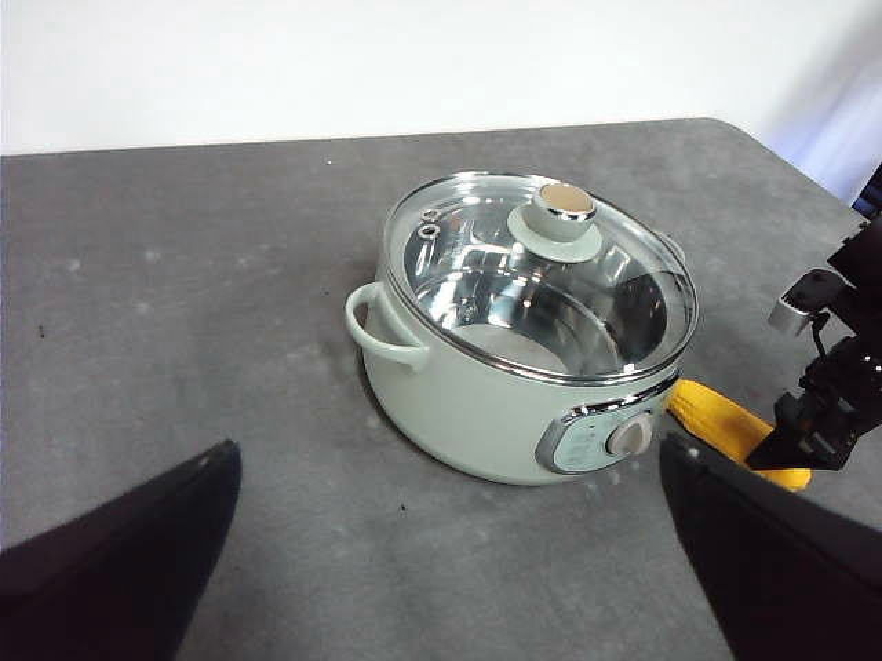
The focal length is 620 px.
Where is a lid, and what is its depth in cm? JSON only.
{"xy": [534, 306], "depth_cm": 57.6}
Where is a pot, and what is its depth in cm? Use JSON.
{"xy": [525, 333], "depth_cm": 59.3}
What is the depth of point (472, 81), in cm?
86.3
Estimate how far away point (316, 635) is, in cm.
38.2
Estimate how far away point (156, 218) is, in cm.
63.4
